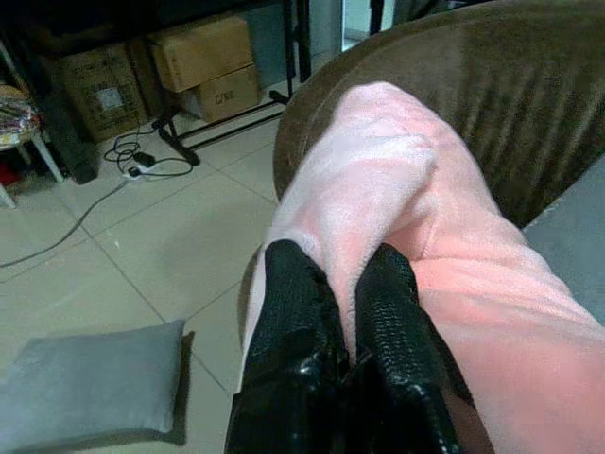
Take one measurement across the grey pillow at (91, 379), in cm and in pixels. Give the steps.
Real size ≈ 22.9 cm
Edges: (86, 336), (98, 436)
Size in pixels = √((98 - 86)² + (436 - 336)²) = 101 px
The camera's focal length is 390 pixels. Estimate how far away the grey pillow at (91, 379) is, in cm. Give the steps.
Distance from the camera = focal length × real size / size in pixels = 390 × 22.9 / 101 = 88.4 cm
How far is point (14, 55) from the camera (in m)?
1.309
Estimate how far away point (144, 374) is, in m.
0.860
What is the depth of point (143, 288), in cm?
119.3
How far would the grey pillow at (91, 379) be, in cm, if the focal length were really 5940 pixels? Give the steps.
Distance from the camera = focal length × real size / size in pixels = 5940 × 22.9 / 101 = 1346.8 cm
